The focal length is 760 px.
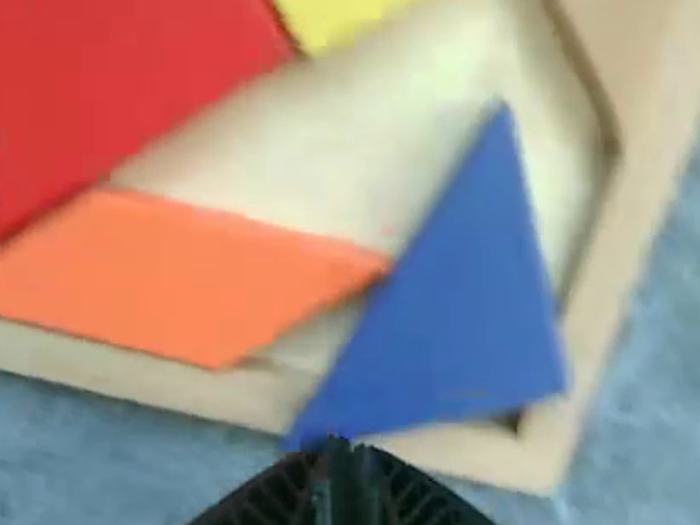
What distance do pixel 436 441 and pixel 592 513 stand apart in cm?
3.5

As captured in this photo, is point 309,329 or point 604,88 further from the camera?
point 309,329

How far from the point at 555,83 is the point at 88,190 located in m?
0.07

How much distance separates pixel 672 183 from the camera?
0.12 metres

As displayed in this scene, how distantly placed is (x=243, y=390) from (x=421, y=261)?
0.04 m

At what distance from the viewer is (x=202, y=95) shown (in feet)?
0.39

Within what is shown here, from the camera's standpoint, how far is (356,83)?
12.3cm

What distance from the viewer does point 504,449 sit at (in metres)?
0.13

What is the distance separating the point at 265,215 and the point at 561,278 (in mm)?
50

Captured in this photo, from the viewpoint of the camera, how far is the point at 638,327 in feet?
0.42

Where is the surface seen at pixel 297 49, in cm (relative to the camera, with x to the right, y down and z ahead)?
(-0.8, -3.2, 11.9)

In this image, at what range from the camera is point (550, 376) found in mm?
123

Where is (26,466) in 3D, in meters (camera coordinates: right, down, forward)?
(-0.061, 0.039, 0.147)

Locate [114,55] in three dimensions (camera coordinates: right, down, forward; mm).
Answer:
(-35, -30, 119)

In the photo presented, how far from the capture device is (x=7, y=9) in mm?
119

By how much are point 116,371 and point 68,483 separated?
30 millimetres

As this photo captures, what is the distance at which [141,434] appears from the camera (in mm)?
143

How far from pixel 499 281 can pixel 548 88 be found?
3.1 centimetres

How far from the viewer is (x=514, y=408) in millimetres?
128
